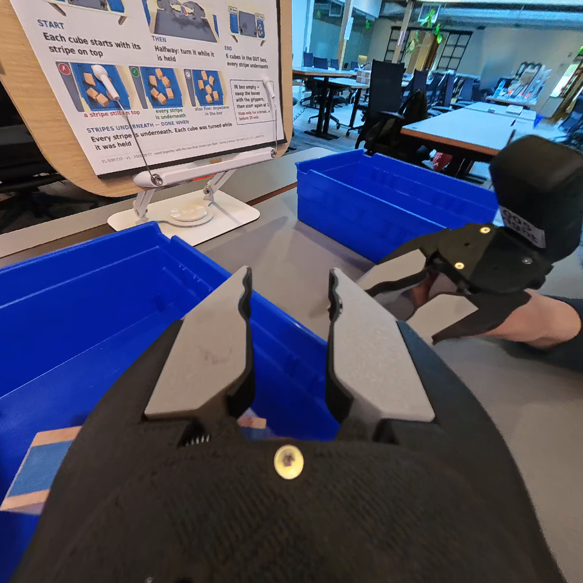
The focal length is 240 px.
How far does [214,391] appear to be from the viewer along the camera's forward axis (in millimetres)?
68

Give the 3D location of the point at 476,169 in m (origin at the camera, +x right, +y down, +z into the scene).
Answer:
(2.528, -1.668, 3.346)

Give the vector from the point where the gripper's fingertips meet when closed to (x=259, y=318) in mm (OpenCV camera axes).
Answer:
(-25, 35, 37)

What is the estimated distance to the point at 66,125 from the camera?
0.21 metres

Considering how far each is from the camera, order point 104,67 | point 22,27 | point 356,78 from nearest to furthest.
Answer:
point 22,27 < point 104,67 < point 356,78

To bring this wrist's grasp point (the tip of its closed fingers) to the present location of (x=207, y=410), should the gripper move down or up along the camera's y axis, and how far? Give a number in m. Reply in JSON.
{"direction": "down", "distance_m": 0.045}

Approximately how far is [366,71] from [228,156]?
5069 millimetres

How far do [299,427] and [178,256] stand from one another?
0.634ft

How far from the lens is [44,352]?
0.22 metres

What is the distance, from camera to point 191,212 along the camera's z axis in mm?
441

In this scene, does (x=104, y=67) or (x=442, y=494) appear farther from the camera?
(x=104, y=67)

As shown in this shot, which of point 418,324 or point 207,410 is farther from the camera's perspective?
point 418,324

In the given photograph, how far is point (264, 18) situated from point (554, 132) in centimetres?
675.5

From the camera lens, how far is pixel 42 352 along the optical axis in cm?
21.7

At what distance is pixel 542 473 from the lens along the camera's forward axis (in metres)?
0.21

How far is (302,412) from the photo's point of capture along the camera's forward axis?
204mm

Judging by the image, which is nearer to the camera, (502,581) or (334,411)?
(502,581)

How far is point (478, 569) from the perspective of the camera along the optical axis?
0.04 m

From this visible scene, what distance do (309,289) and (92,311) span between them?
24.3 centimetres

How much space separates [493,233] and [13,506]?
368 millimetres

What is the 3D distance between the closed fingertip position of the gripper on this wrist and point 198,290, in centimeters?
12.5

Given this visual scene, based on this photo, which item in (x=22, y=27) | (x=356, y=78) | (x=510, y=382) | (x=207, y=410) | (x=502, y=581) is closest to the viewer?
(x=502, y=581)

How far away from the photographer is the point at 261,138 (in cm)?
36.9

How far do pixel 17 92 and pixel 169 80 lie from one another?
0.13 meters

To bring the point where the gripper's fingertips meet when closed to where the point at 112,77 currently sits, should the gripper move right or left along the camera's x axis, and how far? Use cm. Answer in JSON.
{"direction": "left", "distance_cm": 16.3}

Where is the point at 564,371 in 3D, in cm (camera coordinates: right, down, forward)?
(32.8, 9.6, 29.4)

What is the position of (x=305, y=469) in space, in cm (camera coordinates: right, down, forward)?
(0.3, 3.6, 4.9)
